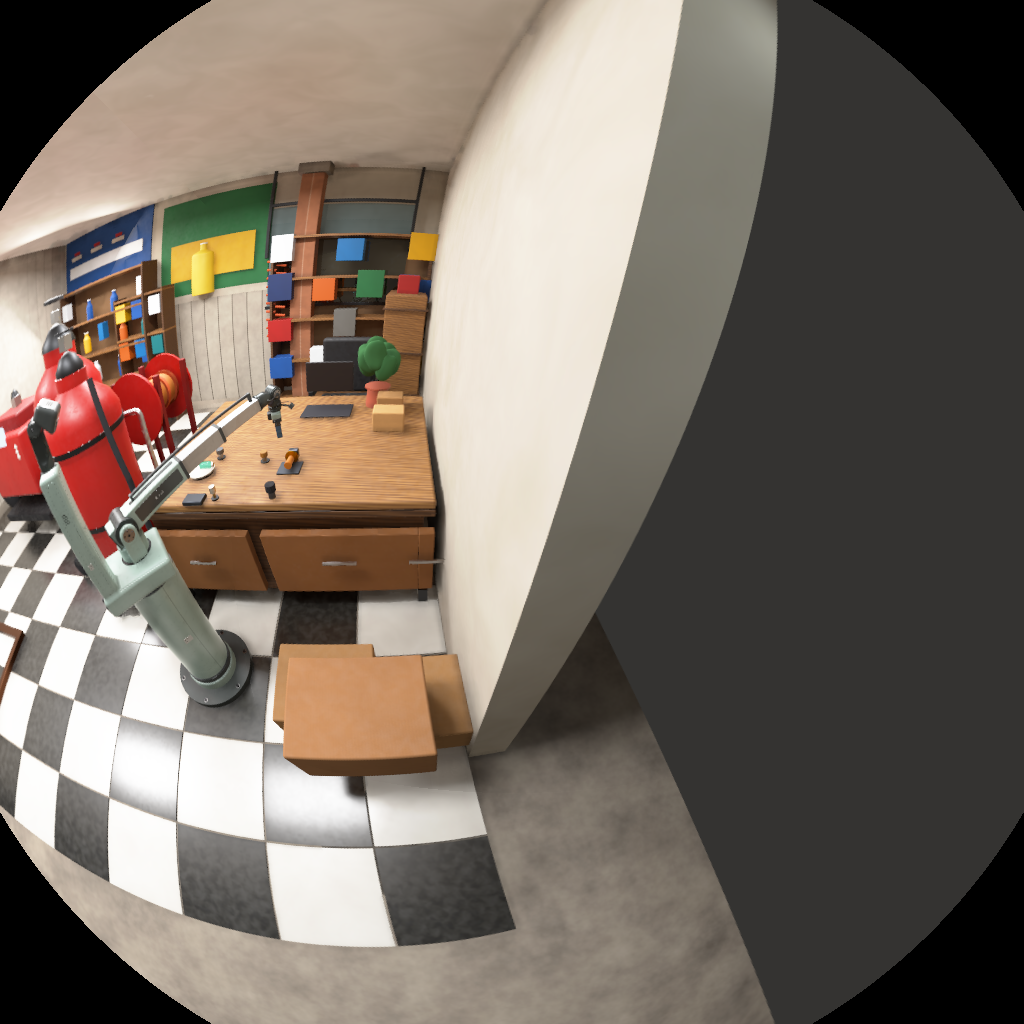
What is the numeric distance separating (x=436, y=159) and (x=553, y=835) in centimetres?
528.6

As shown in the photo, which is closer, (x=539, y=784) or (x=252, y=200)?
(x=539, y=784)

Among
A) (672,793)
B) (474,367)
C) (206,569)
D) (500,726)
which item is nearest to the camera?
(474,367)

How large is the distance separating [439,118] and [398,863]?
4338 millimetres

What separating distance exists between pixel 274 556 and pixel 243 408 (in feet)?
2.48

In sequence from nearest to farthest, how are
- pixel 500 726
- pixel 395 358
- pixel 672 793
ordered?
pixel 500 726 < pixel 672 793 < pixel 395 358

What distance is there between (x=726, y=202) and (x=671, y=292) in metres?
0.17

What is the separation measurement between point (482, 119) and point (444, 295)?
1231 mm

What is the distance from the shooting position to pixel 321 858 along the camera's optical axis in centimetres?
82.5

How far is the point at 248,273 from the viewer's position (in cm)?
278.4

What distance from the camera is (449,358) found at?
1.64 metres

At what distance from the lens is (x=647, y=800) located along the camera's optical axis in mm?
1289

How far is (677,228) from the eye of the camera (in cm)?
29.7

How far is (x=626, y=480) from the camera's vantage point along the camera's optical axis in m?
0.53

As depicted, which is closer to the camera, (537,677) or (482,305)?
(537,677)

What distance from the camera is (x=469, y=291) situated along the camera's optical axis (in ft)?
3.91

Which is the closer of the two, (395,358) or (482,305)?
(482,305)

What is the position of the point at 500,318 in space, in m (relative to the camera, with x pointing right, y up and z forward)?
(-0.028, 0.477, 0.795)

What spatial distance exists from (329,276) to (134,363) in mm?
3324

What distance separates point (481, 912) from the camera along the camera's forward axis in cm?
78.4

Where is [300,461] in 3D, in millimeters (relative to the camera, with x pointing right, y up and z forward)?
(-1123, 268, 1661)

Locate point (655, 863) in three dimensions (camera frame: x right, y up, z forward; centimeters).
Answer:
(67.8, -166.0, 100.2)

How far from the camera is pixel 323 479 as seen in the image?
1.60 m
